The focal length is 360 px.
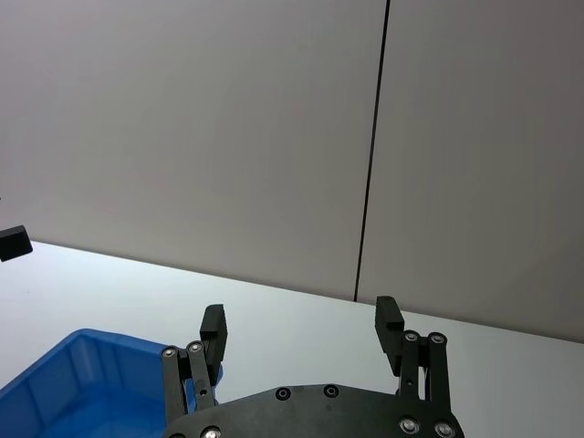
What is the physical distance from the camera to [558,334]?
0.500 meters

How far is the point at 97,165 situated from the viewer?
0.637m

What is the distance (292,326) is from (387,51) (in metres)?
0.388

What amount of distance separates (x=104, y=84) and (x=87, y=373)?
43.4 centimetres

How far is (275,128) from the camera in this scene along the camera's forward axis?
1.706 ft

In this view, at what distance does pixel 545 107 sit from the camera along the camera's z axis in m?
0.408

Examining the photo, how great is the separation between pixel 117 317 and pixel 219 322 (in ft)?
1.474

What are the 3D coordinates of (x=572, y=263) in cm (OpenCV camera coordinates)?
(36.5, 5.7, 46.0)

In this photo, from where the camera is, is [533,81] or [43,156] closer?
[533,81]

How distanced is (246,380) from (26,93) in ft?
2.013

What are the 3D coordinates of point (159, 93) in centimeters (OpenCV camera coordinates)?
(-20.3, -19.5, 55.4)

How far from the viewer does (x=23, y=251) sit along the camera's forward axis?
23.4 cm

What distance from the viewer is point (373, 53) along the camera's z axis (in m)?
0.447

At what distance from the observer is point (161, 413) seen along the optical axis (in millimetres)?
378

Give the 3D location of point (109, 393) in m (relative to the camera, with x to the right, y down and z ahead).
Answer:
(-0.202, 0.194, 0.396)

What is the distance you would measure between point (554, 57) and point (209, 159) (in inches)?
18.19

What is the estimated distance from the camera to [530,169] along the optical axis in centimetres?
43.6

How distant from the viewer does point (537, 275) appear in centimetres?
48.0

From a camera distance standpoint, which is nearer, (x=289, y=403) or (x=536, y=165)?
(x=289, y=403)

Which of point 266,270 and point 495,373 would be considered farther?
point 266,270

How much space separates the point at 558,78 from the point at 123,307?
0.645 meters

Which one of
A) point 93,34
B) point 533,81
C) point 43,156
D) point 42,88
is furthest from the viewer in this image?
point 43,156

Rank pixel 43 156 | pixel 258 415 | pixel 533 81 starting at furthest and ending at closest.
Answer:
pixel 43 156
pixel 533 81
pixel 258 415
